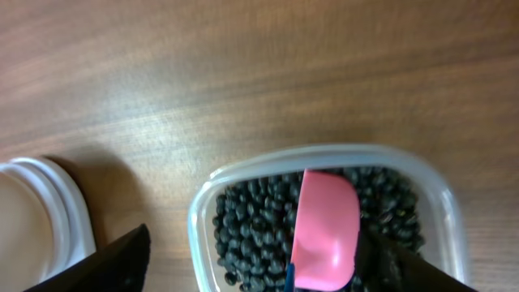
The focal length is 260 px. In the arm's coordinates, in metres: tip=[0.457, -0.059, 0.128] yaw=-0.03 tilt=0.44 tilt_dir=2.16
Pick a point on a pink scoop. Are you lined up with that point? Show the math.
Pink scoop: at (328, 212)
Where the gripper would land: (290, 189)
Offset right in the image ≈ 0.025 m
Offset up in the image ≈ -0.005 m
Image right, in the arm's axes = (cos(yaw), sin(yaw)) = (cos(-0.03), sin(-0.03)) = (1.000, -0.030)
Image up, in the arm's axes = (-sin(yaw), cos(yaw)) = (0.030, 1.000)
Move = offset right · image right + offset up · image up = 0.025 · (1.000, -0.030) + (-0.005) · (0.030, 1.000) = (0.025, -0.006) m
Goal = tip + move = (0.457, -0.059) + (0.025, -0.006) = (0.482, -0.065) m
Length of the move = √(0.025² + (-0.006)²) = 0.026 m
Lined up (within 0.02 m)? 0.026 ≥ 0.02, so no
